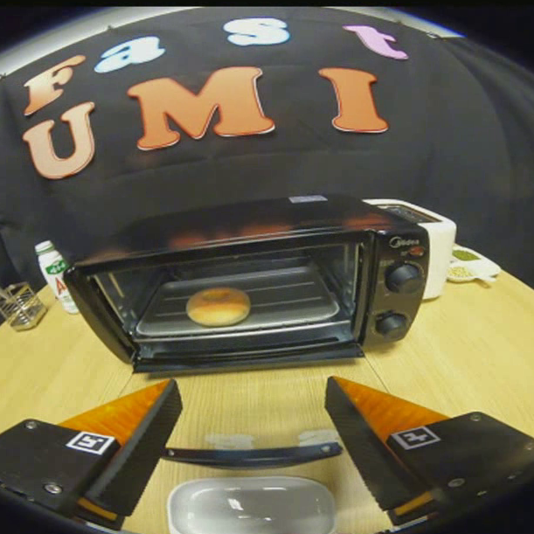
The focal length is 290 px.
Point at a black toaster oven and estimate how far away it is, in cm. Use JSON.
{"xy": [384, 248], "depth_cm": 23.6}
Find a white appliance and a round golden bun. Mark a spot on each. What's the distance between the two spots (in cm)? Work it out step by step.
White appliance: at (438, 238), depth ≈ 35.2 cm
Round golden bun: at (218, 306), depth ≈ 33.5 cm
Gap across the image ≈ 33.5 cm
Depth gap = 35.2 − 33.5 = 1.7 cm
Total distance = √(gap across the image² + depth gap²) = √(33.5² + 1.7²) = 33.5 cm
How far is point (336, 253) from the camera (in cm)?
32.4
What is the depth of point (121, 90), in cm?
59.9
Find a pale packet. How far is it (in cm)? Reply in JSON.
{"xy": [471, 266], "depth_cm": 48.6}
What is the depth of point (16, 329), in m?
0.52
